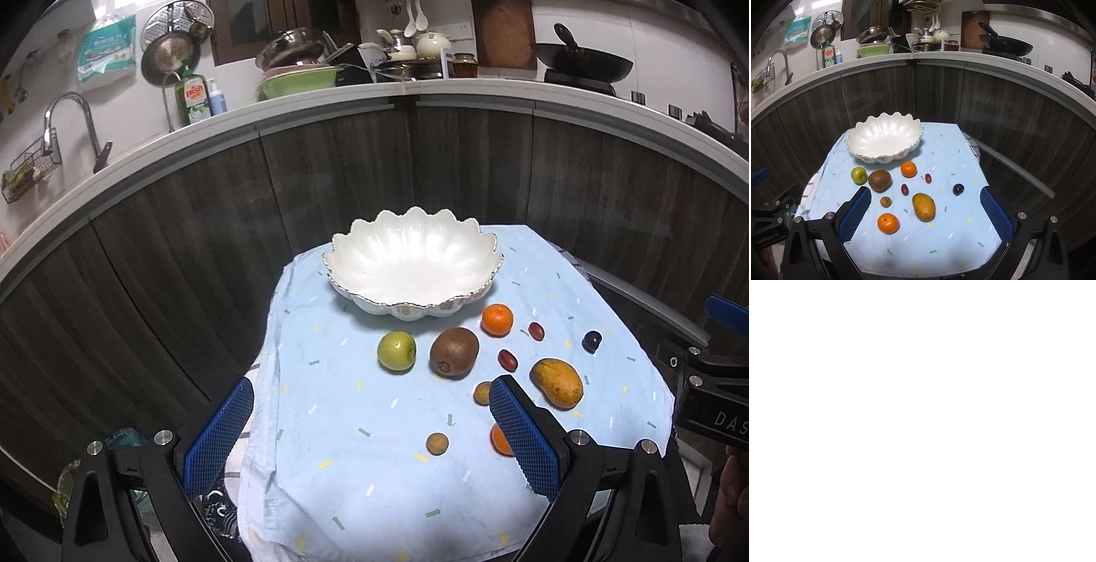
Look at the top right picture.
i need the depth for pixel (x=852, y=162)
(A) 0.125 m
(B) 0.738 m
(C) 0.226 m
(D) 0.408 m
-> (D) 0.408 m
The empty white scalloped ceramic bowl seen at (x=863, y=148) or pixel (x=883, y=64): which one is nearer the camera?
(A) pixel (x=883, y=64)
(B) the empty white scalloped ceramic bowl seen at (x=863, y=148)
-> (B) the empty white scalloped ceramic bowl seen at (x=863, y=148)
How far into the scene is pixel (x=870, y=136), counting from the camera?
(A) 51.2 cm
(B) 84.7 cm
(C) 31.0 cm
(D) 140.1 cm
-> (A) 51.2 cm
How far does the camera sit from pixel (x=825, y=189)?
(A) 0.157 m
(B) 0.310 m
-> (B) 0.310 m
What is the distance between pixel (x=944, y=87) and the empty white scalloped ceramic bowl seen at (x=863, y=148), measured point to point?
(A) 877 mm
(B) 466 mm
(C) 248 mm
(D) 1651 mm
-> (B) 466 mm
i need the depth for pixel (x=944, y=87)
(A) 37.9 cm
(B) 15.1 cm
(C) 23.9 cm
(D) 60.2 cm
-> (D) 60.2 cm
